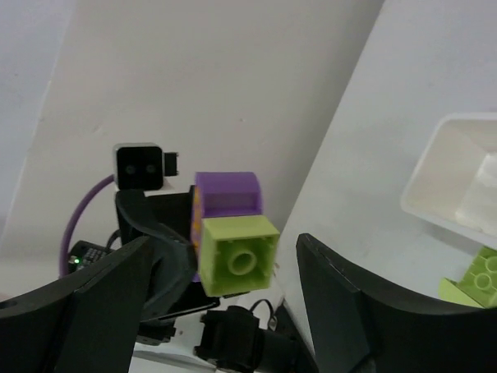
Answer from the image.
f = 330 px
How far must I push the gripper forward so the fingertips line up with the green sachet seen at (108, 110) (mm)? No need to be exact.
no green sachet visible
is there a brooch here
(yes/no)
no
